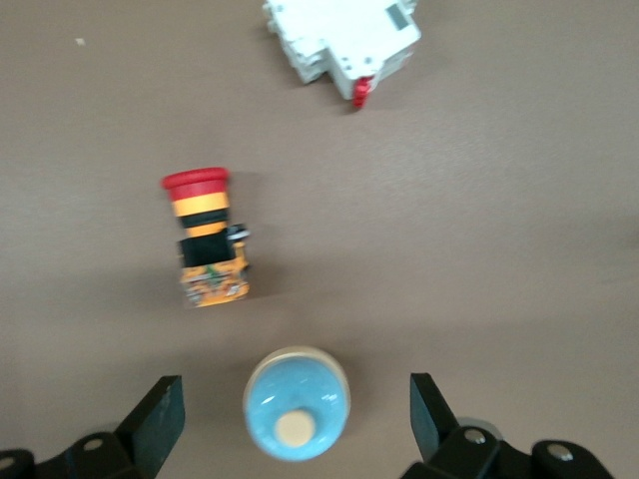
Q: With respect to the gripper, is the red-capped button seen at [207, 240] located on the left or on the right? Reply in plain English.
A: I'd say left.
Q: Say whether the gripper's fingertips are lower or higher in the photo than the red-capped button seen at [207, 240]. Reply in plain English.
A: The gripper's fingertips are lower in the photo.
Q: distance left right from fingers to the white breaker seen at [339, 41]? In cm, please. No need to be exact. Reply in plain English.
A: Estimate: 2cm right.
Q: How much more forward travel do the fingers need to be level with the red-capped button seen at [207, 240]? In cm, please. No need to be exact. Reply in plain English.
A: 6cm.
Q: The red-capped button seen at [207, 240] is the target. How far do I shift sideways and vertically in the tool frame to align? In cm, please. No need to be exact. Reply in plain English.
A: Go 5cm left and 5cm up.
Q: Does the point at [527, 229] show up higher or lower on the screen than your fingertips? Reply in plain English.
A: In the photo, the point at [527, 229] appears higher than the fingertips.
